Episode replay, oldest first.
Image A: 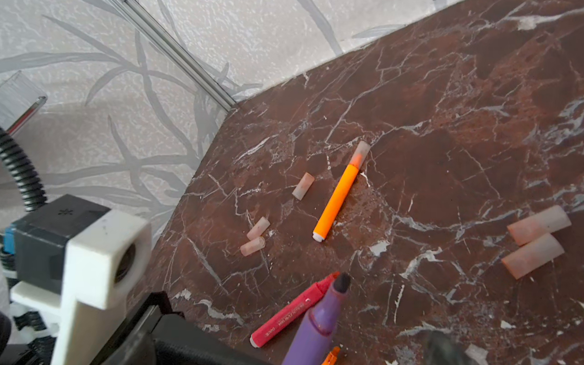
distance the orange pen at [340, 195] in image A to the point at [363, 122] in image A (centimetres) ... 12.3
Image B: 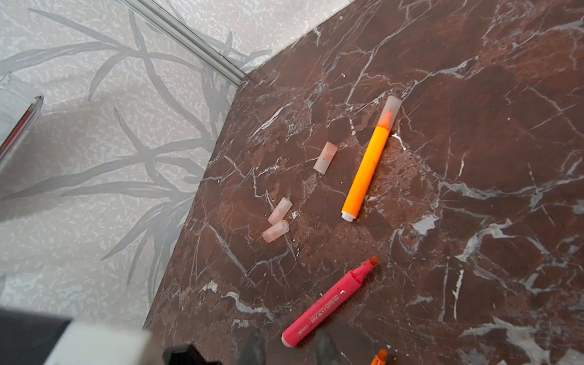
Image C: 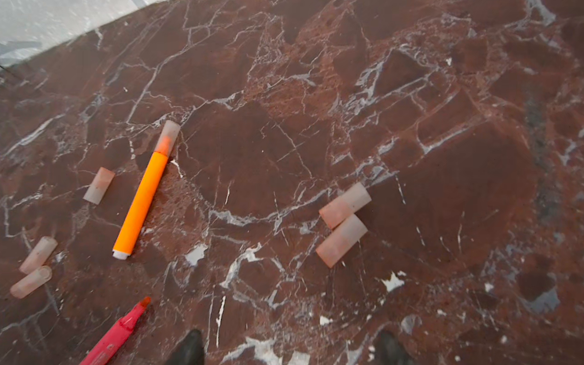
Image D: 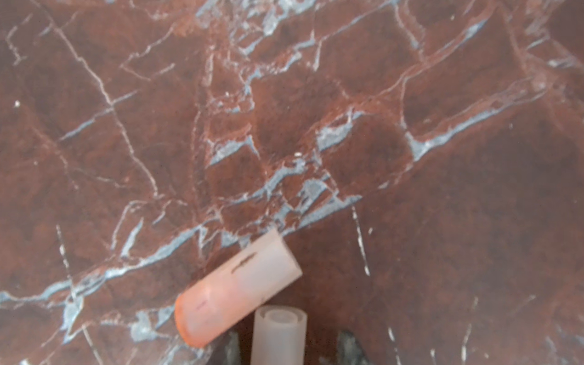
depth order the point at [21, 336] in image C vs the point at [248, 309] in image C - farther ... point at [21, 336] in image C
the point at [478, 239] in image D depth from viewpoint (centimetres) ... 10.3
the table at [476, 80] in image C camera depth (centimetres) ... 23.2
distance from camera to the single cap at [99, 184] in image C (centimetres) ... 32.9
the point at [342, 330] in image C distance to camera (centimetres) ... 20.2
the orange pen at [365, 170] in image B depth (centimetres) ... 32.1
